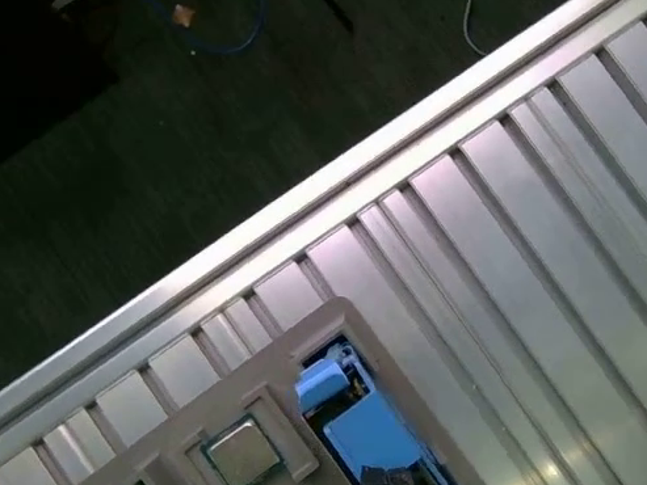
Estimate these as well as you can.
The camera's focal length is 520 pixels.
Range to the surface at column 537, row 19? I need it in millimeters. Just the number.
1193

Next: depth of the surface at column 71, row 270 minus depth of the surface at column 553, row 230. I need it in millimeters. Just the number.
829

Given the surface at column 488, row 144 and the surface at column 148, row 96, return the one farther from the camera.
surface at column 148, row 96

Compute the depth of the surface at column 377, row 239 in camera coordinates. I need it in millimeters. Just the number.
325

